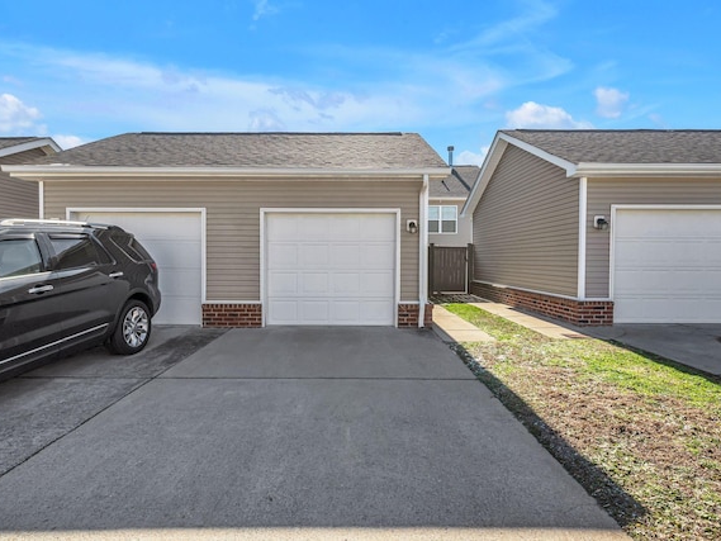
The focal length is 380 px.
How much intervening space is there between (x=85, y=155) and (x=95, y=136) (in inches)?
82.7

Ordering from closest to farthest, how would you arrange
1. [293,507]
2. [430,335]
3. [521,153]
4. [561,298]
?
1. [293,507]
2. [430,335]
3. [561,298]
4. [521,153]

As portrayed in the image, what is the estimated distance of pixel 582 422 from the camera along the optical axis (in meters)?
3.37

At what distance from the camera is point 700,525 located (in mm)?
2080

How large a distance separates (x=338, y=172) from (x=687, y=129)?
10012 millimetres

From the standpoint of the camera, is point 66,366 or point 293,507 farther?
point 66,366

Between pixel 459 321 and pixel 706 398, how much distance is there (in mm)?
4560

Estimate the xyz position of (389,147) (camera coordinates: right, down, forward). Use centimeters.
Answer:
(64, -276, 860)

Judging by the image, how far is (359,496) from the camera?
7.57 ft

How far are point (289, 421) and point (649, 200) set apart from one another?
26.7ft

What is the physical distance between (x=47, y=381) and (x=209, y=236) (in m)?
3.71

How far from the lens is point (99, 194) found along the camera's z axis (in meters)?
7.26

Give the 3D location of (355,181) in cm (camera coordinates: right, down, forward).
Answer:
(-11, -169, 727)

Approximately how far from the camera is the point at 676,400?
3.85m

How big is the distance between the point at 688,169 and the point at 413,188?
5206 mm

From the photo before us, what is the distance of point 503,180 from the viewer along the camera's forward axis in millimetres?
11520

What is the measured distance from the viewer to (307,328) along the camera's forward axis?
7.28 metres

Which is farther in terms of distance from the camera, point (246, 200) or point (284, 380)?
point (246, 200)

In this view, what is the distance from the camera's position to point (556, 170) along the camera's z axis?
27.9ft

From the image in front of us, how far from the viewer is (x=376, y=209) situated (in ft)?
24.0

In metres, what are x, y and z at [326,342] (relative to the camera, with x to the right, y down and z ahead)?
(-0.56, 1.17, 6.20)

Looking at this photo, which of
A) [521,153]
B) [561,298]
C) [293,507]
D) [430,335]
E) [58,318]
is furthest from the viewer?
[521,153]

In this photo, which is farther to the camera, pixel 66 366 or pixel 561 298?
pixel 561 298
